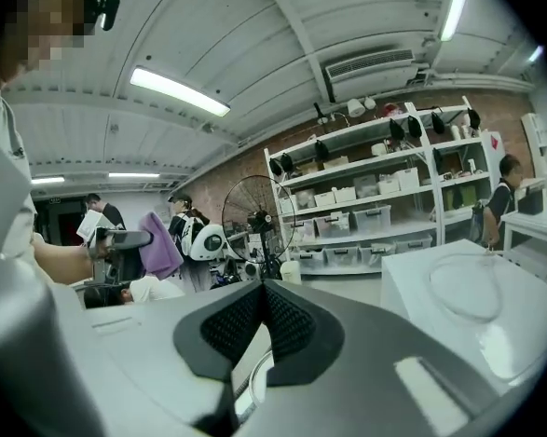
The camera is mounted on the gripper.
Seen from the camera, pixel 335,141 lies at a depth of 153 cm.
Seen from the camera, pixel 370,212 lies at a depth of 134 cm.
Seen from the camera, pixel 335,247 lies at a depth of 169 cm.
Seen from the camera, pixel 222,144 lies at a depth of 273 cm.
